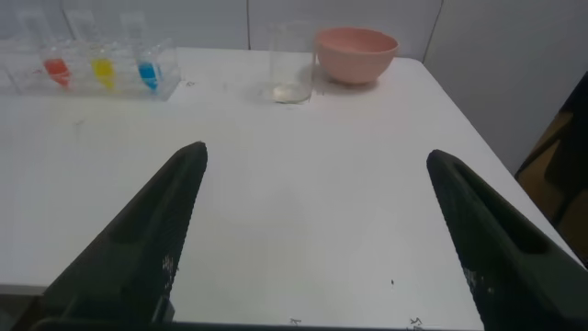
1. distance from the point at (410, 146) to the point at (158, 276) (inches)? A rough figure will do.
15 in
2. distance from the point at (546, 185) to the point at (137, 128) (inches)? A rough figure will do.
53 in
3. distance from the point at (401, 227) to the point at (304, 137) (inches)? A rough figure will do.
7 in
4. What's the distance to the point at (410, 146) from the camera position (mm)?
409 mm
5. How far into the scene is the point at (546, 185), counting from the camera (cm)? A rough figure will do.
110 cm
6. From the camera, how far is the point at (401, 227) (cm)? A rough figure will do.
30 cm
